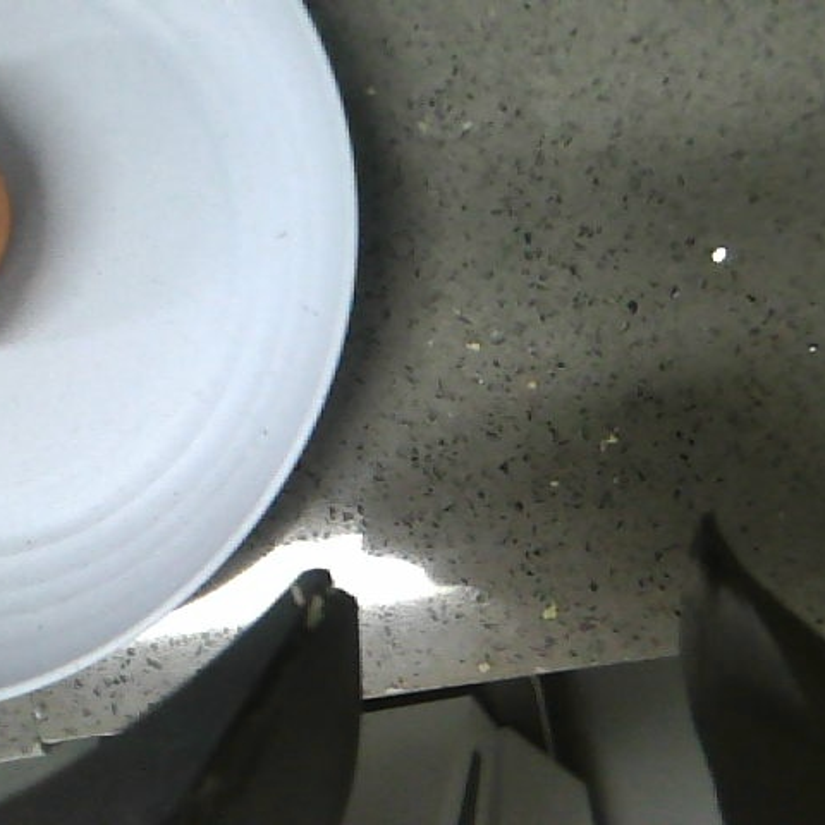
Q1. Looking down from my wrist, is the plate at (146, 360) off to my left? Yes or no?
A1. yes

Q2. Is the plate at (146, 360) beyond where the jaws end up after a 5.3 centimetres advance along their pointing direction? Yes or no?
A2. yes

